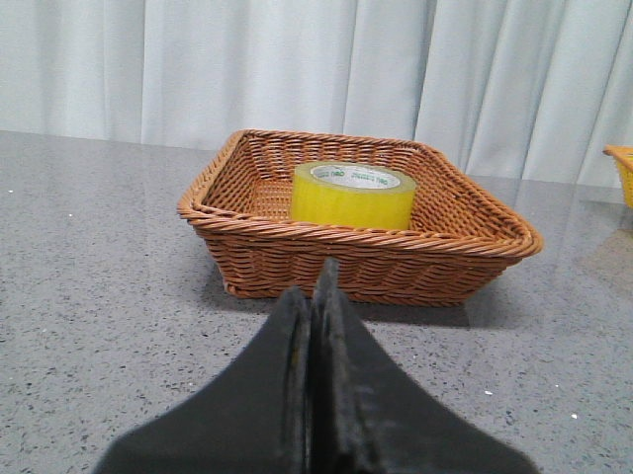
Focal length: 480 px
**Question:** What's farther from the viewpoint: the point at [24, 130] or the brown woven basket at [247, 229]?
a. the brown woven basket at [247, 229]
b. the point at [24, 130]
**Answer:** b

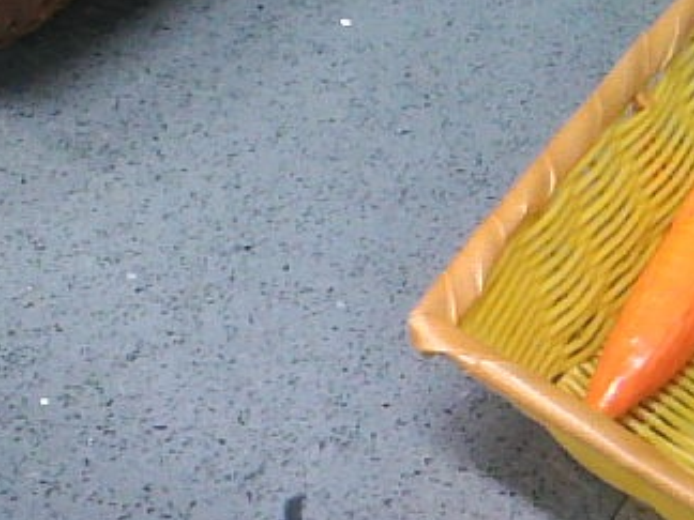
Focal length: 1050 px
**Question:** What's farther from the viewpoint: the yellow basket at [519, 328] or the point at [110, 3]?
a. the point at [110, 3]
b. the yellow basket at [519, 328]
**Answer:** a

